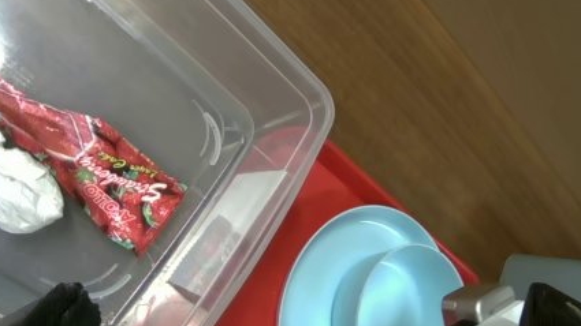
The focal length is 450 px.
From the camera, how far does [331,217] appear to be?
0.370 meters

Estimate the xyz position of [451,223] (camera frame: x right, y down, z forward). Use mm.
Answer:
(167, 62, 453)

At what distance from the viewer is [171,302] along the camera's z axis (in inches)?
9.69

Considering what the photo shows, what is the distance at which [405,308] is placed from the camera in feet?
1.304

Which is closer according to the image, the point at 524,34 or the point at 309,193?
the point at 309,193

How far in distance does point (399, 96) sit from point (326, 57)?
0.305 ft

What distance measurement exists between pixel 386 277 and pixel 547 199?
0.968 feet

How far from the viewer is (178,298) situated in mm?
243

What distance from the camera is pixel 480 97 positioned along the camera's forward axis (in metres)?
0.511

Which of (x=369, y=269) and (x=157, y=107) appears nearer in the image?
(x=157, y=107)

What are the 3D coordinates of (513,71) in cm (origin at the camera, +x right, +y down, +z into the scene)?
(25.8, -10.6, 49.7)

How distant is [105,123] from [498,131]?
0.437 metres

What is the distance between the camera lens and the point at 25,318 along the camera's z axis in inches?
3.05

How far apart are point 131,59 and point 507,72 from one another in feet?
1.353

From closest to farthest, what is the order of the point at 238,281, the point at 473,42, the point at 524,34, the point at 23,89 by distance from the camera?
the point at 238,281 → the point at 23,89 → the point at 524,34 → the point at 473,42

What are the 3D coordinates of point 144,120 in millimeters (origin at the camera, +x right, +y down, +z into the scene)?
(-99, -29, 304)

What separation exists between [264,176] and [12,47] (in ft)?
0.560

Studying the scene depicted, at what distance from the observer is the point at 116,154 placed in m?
0.279

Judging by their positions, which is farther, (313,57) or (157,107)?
(313,57)

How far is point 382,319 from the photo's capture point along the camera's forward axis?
1.253 feet

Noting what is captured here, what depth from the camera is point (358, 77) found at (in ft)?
1.370

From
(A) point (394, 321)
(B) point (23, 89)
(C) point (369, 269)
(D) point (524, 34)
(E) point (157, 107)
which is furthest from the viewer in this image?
(D) point (524, 34)

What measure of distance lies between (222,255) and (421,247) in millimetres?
202
